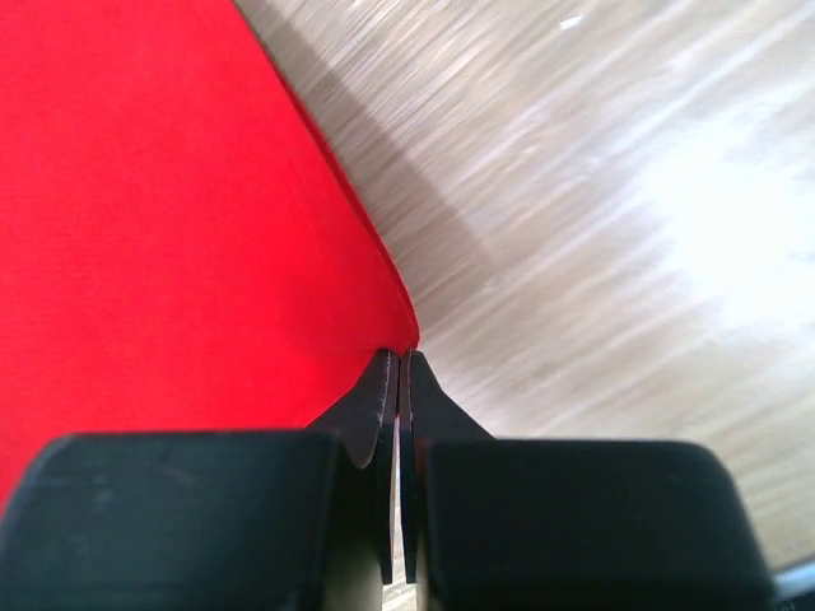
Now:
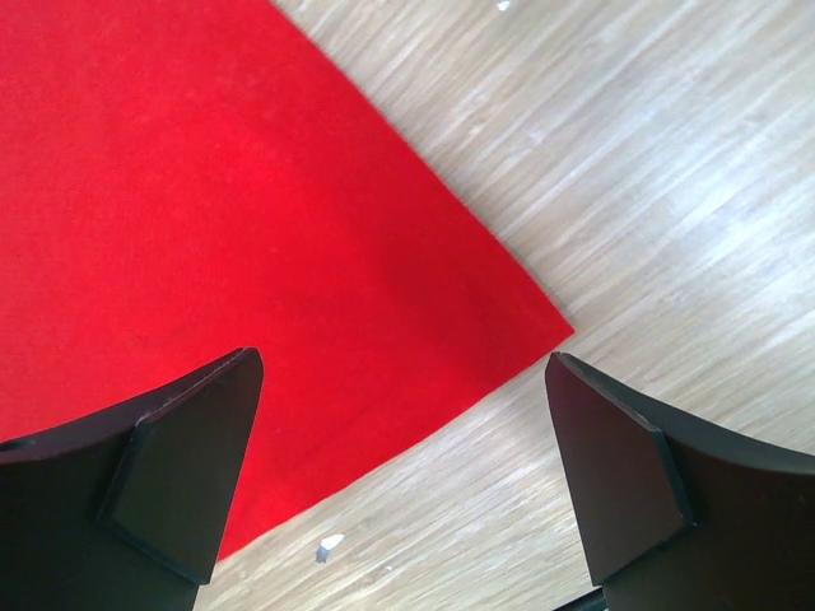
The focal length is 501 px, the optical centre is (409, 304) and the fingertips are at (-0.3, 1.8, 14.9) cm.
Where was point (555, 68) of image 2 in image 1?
[622, 92]
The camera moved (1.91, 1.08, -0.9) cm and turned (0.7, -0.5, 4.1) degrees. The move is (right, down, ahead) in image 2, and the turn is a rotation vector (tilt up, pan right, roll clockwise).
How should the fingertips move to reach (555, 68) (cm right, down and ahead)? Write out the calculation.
In image 1: (622, 92)
Lens distortion: small
With the camera's turn undone = (622, 92) rotated by (-0.7, 0.5, -4.1) degrees = (611, 84)
Shift in x = 611 - 555 = 56 px
Pixels from centre = 611 - 409 = 202 px
Depth = (focal length * move right - pixels from centre * move ahead) / shift = (501 * 1.91 - 202 * (-0.9)) / 56 = (956.91 - (-181.8)) / 56 = 1138.71 / 56 = 20.3 cm
Right of the camera ~ 6.0 cm
Down from the camera ~ -9.8 cm
From the fingertips = (right, down, depth) - fingertips = (6.0, -9.8, 20.3) - (-0.3, 1.8, 14.9) = (6.3, -11.6, 5.4) cm
Between the fingers? no
